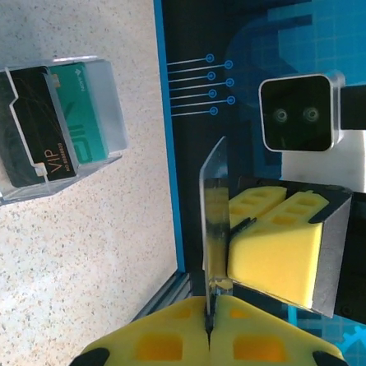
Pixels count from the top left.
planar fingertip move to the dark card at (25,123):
left by 14.6 cm / up by 1.1 cm
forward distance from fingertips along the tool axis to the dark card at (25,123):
17.8 cm
